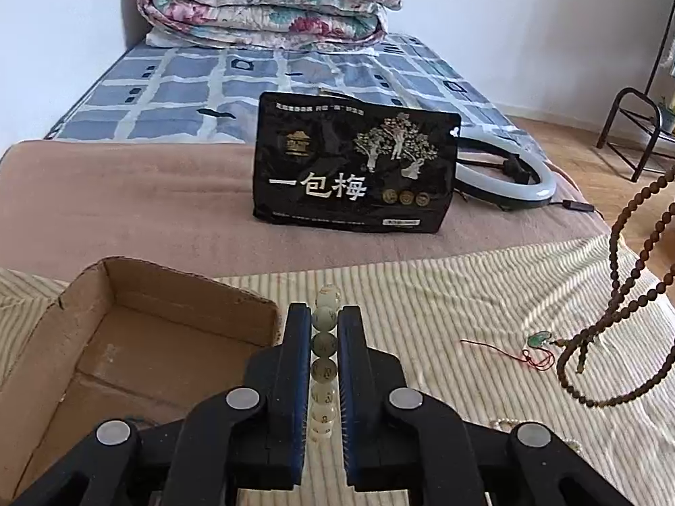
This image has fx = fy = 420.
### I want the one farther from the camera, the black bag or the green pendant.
The black bag.

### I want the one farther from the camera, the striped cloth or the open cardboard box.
The striped cloth.

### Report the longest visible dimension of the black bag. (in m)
0.236 m.

